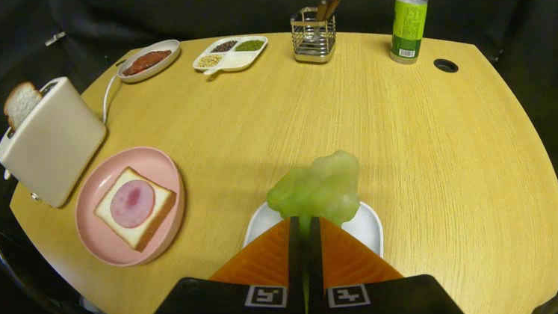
Input: what depth is the wooden table at column 421, row 145 at
Give it in meters. Round it. It may not be in the frame, in which case answer 'none'.
Output: 0.29
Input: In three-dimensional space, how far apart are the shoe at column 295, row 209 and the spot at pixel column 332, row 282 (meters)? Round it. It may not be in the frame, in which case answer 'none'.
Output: none
Input: How far is the spot at pixel column 256, row 185 to the spot at pixel column 357, row 137 (meters)? Round it.
Output: 0.15
Input: How far from the spot at pixel column 155, row 154 is the small white tray at column 367, row 225 (meters)? Round it. It may not be in the frame, in which case answer 'none'.
Output: 0.30
Input: Where in the image do you see the green-labelled bottle, and how far from the camera (in meters)? It may not be in the frame, in which case answer 'none'.
Output: column 408, row 19, 0.32 m
